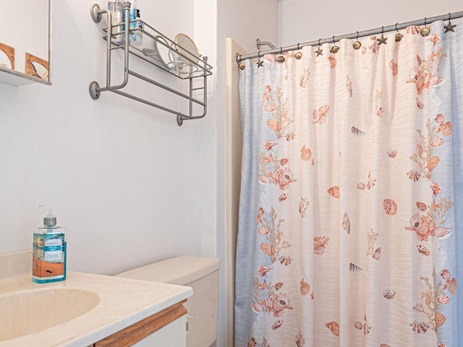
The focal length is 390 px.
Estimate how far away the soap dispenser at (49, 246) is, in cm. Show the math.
Edge pixels: (49, 209), (49, 283)
True size ≈ 19.6 cm
Size in pixels = 283 - 209 = 74 px
Distance = focal length * true size / size in pixels = 390 * 19.6 / 74 = 103.3 cm
